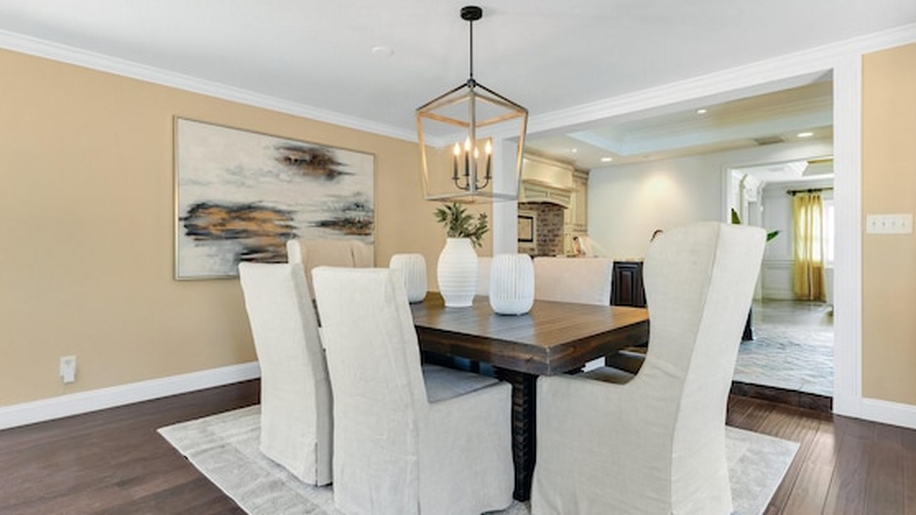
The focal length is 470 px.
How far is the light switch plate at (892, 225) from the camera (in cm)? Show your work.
Edges: (865, 224), (913, 223)
Actual size: about 28.0 cm
Apparent size = sqrt((913 - 865)^2 + (224 - 223)^2) = 48 px
Depth = focal length * actual size / apparent size = 470 * 28.0 / 48 = 274.2 cm
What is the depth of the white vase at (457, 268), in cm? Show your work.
Edges: (457, 237), (457, 308)
Actual size: about 35.5 cm
Apparent size = 308 - 237 = 71 px
Depth = focal length * actual size / apparent size = 470 * 35.5 / 71 = 235.0 cm
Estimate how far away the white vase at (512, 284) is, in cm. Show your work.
Edges: (512, 253), (512, 315)
Actual size: about 28.0 cm
Apparent size = 315 - 253 = 62 px
Depth = focal length * actual size / apparent size = 470 * 28.0 / 62 = 212.3 cm
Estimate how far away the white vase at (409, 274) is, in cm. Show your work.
Edges: (411, 252), (411, 303)
Actual size: about 27.9 cm
Apparent size = 303 - 252 = 51 px
Depth = focal length * actual size / apparent size = 470 * 27.9 / 51 = 257.1 cm
